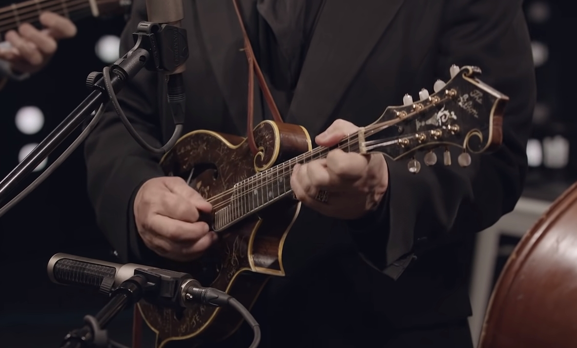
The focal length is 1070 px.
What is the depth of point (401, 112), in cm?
128.0
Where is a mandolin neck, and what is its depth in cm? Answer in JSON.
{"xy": [271, 184], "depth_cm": 143.0}
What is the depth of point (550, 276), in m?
1.204
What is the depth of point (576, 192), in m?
1.217
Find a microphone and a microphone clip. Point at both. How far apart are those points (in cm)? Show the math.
Microphone: pixel (120, 274), depth ≈ 124.0 cm
Microphone clip: pixel (162, 46), depth ≈ 132.2 cm
Difference in the image plane ≈ 27.7 cm
Depth difference = 132.2 − 124.0 = 8.2 cm
Distance = √(difference in the image plane² + depth difference²) = √(27.7² + 8.2²) = 28.9 cm
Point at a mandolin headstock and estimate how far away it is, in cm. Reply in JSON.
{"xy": [441, 122], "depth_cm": 124.0}
